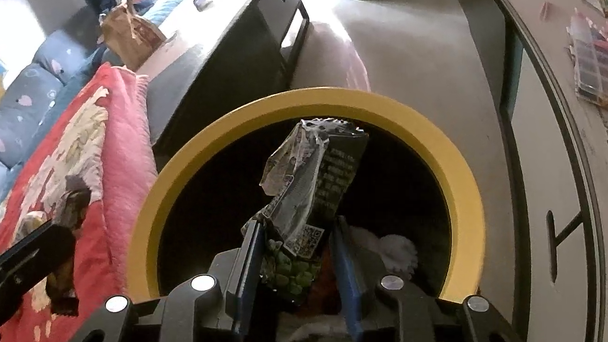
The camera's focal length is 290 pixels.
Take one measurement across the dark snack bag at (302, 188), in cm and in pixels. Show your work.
Real size ≈ 7.6 cm
Endpoints: (266, 284), (330, 118)
Apparent size = √((330 - 266)² + (284 - 118)²) = 178 px
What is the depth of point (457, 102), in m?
0.80
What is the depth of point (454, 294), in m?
0.13
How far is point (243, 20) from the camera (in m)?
0.85
